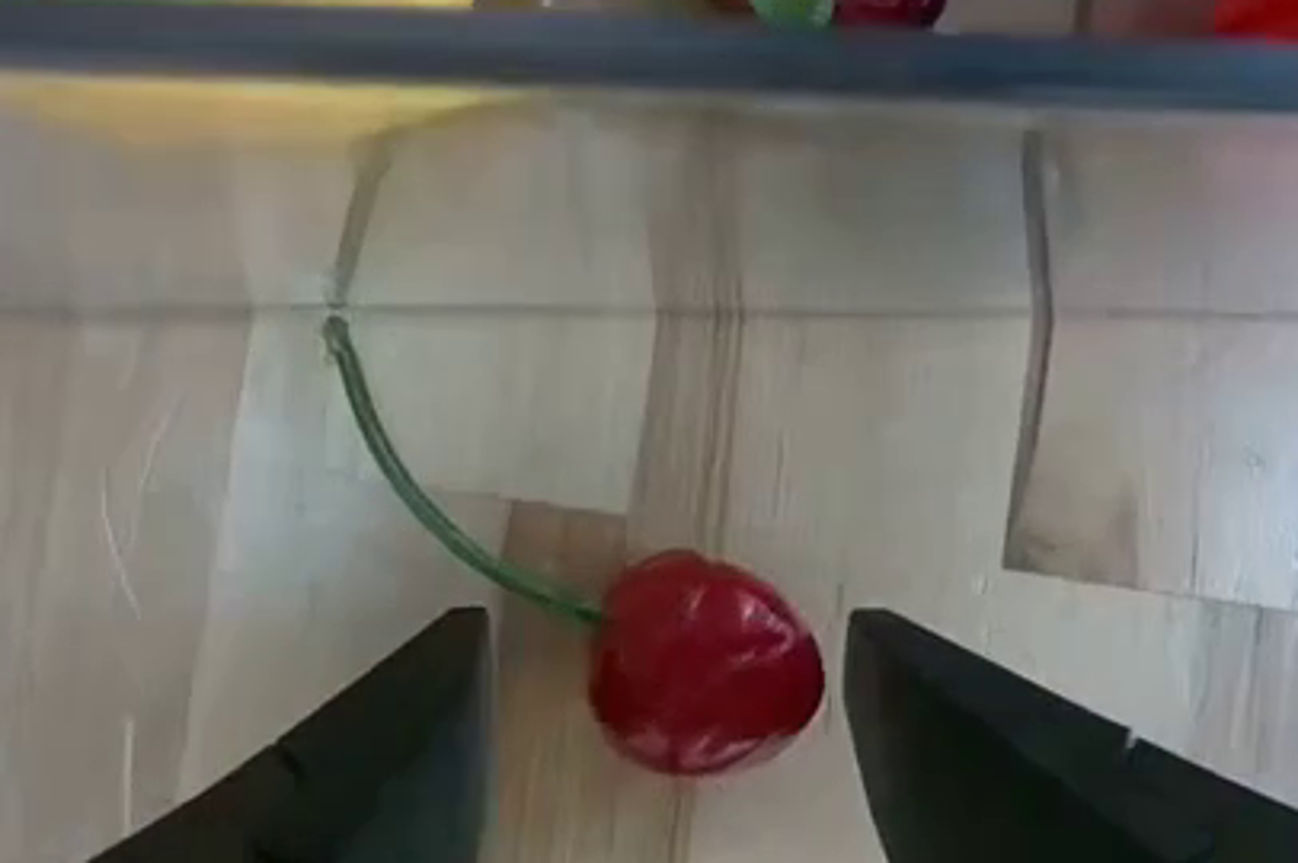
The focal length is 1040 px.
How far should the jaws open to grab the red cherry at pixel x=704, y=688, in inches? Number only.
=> 0.9
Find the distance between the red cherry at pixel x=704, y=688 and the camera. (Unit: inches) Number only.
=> 4.1
